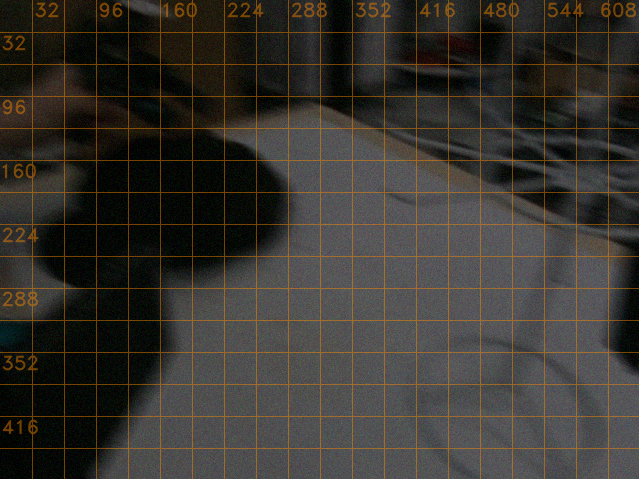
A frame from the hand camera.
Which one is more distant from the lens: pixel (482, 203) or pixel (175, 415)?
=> pixel (482, 203)
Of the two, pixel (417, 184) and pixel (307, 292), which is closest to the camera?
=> pixel (307, 292)
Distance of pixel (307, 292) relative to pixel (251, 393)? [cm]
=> 12.2
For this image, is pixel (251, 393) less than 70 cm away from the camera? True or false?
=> true
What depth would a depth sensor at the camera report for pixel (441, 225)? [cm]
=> 54.8
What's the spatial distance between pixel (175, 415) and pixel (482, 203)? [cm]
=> 43.0
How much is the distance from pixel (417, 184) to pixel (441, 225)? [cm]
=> 10.0
